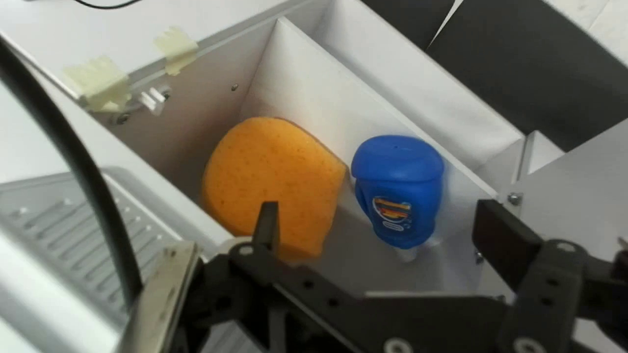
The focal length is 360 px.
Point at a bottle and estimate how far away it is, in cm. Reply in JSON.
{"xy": [400, 196], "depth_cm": 26.2}
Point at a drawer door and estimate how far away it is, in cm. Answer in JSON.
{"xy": [584, 191], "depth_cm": 19.9}
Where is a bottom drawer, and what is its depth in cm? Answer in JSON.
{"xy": [299, 93], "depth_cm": 32.6}
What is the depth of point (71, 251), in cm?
12.8
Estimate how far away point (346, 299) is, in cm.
8.5
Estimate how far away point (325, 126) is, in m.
0.33
